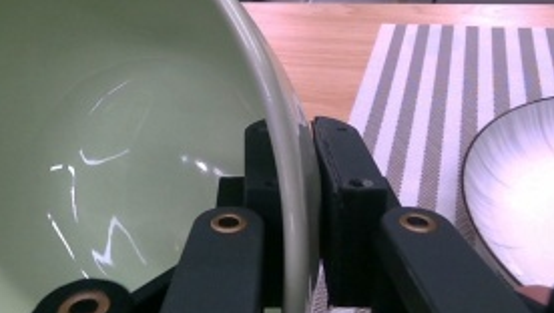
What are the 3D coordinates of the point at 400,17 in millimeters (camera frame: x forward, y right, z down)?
(462, 132, -150)

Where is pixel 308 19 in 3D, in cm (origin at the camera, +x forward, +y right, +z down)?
(49.0, 3.5, -15.7)

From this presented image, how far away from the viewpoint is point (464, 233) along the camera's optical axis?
260 millimetres

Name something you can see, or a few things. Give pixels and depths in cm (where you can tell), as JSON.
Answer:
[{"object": "bowl", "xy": [39, 137]}, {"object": "mat", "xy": [480, 69], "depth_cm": 37.5}]

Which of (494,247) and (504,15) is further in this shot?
(504,15)

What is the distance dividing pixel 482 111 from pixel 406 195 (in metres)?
0.106

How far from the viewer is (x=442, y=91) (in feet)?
1.185

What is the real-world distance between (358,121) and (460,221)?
114 mm

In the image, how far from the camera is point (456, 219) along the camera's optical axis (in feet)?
0.880

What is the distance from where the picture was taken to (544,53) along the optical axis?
0.380m

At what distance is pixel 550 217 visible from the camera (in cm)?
25.7

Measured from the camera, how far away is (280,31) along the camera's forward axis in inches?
18.84

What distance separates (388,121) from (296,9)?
234 millimetres

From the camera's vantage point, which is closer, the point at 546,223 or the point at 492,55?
the point at 546,223

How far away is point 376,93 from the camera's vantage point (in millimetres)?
371

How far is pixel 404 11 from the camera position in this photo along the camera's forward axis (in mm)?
471

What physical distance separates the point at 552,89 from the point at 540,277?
0.180 m

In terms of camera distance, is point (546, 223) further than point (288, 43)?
No
